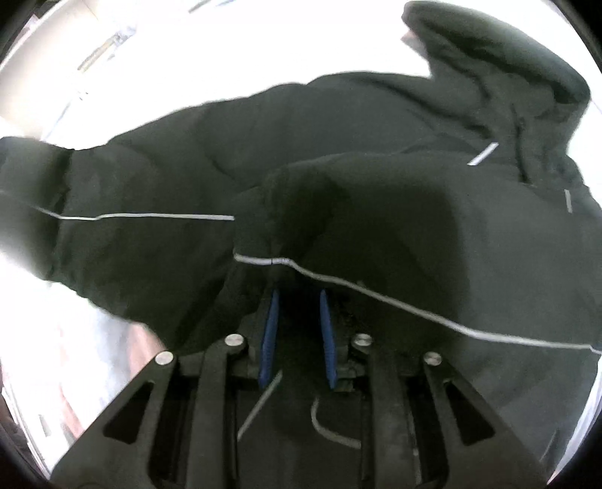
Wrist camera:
From where this photo was taken, how far away is the black jacket seen at <339, 131> in metres? Reply in plain English.

The camera is 0.186 m from the black jacket seen at <339, 131>.

Please tell me the depth of the point at <123, 119> as seen from the camera. I need it in metres. Reply in plain English.

About 0.262 m.

How far apart are the black jacket seen at <339, 131> and the point at <144, 83> in real space, point to point in metres? Reply in plain English.

Roughly 0.383 m in a straight line.

farther from camera: the point at <234, 79> or the point at <224, 233>? Reply in plain English.

It's the point at <234, 79>.

Depth to the point at <144, 83>, please. I need it in metres. Reply in plain English.

Its depth is about 0.275 m.

Tell me which of the point at <416, 79> and the point at <116, 126> is more distant from the lens. Reply in plain English.

The point at <116, 126> is more distant.

